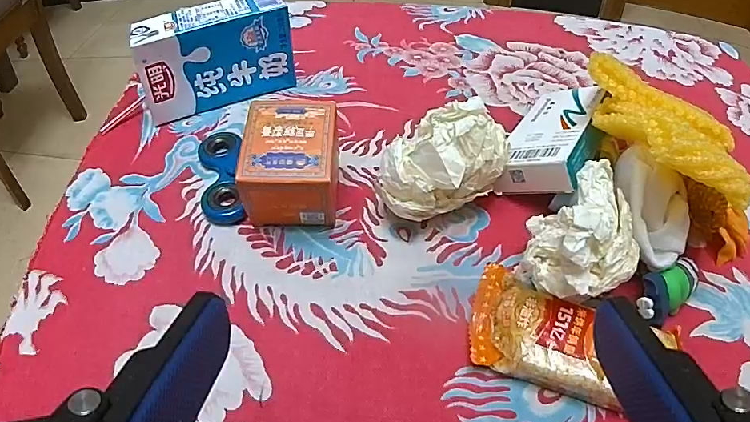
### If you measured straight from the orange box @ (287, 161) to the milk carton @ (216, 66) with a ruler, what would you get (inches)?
approximately 5.1 inches

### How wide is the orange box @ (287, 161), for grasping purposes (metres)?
approximately 0.047 metres

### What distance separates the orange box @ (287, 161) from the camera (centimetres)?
approximately 21.9 centimetres

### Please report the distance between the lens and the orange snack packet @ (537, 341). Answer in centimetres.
approximately 18.6 centimetres

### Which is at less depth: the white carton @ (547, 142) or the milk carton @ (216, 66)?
the white carton

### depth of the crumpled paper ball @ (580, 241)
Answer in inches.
approximately 6.9 inches

